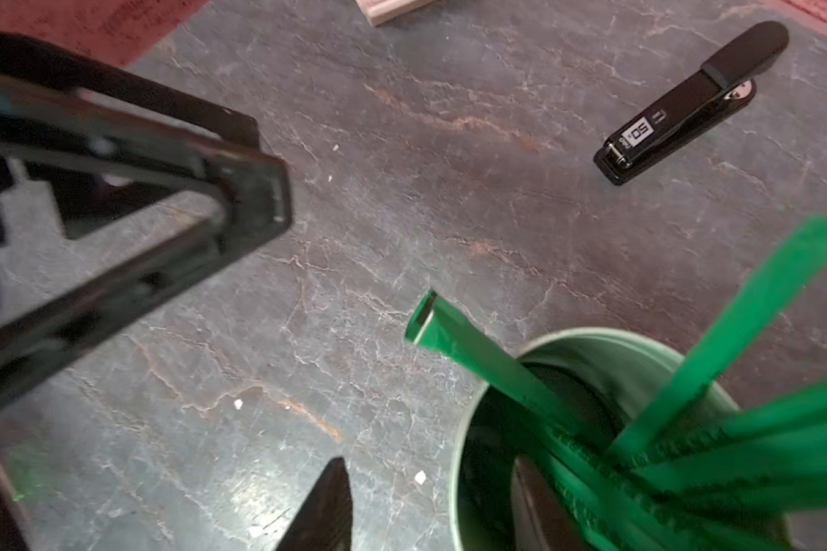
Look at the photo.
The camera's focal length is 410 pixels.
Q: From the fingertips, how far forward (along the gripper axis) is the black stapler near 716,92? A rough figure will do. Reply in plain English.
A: 10 inches along the approach axis.
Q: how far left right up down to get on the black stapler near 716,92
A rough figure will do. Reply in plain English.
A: Move the gripper 8 inches to the right and 2 inches up.
